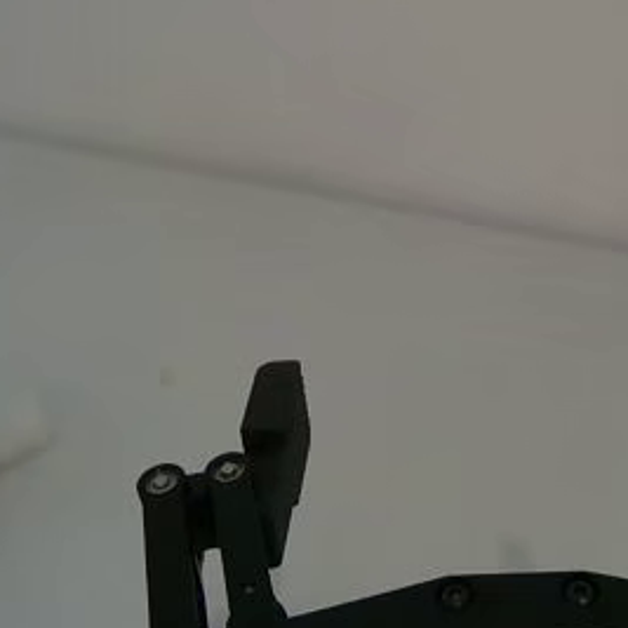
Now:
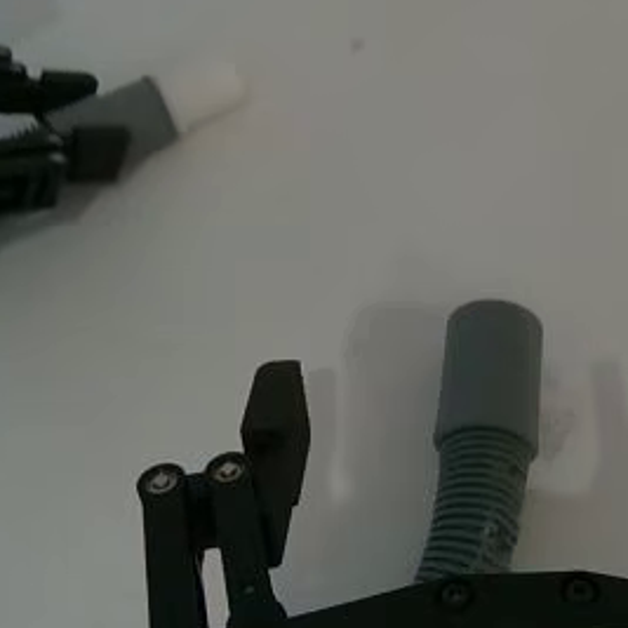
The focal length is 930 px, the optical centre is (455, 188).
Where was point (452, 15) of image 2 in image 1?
[258, 346]
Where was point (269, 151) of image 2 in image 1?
[70, 492]
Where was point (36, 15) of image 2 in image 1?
out of view
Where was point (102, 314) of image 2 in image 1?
out of view
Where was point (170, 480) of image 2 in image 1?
on the gripper
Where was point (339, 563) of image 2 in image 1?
out of view
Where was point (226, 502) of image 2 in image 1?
on the gripper
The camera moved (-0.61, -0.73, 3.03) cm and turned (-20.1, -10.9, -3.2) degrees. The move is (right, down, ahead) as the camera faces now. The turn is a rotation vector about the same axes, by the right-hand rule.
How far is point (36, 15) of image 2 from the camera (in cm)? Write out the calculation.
In image 1: out of view, so can't triangulate
Depth by eye ≈ 39.0 cm
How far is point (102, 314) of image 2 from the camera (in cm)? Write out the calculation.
In image 1: out of view, so can't triangulate
Depth by eye ≈ 29.2 cm
